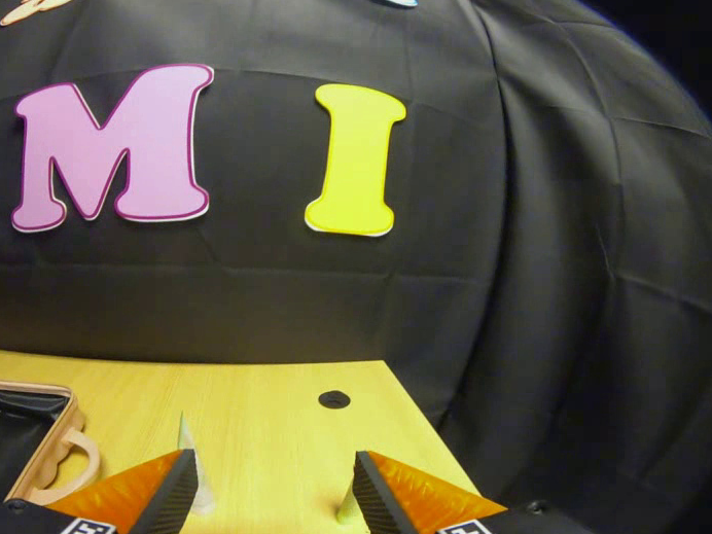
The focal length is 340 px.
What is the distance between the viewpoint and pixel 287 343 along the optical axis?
0.590m

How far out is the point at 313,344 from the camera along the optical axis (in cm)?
60.8

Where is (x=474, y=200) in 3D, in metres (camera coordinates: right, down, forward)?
(0.254, -0.162, 0.648)

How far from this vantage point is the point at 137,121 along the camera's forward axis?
373 mm

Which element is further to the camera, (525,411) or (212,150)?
(525,411)

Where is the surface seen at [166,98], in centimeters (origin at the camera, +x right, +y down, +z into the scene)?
(-26.2, -31.3, 38.3)

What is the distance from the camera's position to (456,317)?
698 mm

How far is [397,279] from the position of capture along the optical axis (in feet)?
2.039

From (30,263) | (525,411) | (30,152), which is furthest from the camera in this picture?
(525,411)

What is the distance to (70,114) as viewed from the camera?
31.7cm

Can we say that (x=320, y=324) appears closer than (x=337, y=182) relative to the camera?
No

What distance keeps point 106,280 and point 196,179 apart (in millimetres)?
247

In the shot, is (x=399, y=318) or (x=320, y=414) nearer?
(x=320, y=414)

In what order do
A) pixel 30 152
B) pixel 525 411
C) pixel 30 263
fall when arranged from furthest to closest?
pixel 525 411, pixel 30 263, pixel 30 152

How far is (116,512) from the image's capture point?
2.08 inches

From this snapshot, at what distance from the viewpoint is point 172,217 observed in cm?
43.9

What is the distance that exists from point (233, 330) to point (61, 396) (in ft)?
1.081

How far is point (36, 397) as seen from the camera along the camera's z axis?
0.896ft

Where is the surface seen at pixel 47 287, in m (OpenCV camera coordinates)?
(-0.531, 0.018, 0.387)

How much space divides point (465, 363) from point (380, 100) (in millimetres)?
671

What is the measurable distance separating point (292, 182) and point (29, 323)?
0.593 metres

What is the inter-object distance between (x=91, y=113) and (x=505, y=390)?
99.7 cm

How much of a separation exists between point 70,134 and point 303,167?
38.7cm
